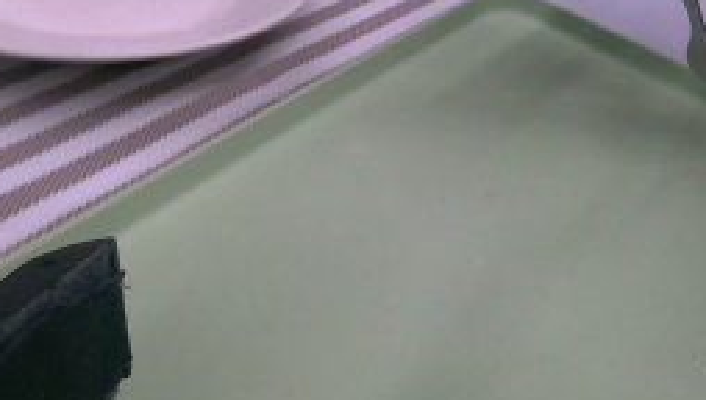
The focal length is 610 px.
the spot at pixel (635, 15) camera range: 16.1 inches
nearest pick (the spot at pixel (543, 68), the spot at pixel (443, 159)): the spot at pixel (443, 159)
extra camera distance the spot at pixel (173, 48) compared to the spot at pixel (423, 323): 1.3 inches
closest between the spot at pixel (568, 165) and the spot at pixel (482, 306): the spot at pixel (482, 306)
